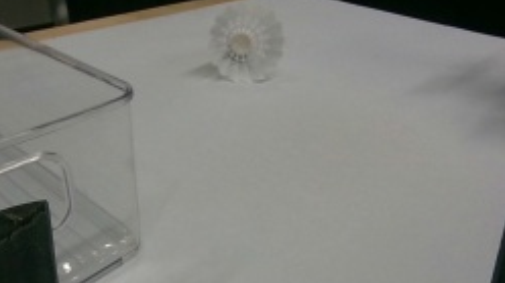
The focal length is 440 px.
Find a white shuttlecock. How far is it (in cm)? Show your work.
Position in the image: (249, 29)
Opposite edges: (246, 5), (246, 80)
Apparent size = 80 - 5 = 75 px
Actual size ~ 6.2 cm
Depth = focal length * actual size / apparent size = 440 * 6.2 / 75 = 36.4 cm
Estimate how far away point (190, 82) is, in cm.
36.9
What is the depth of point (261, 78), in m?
0.381
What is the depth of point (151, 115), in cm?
31.7
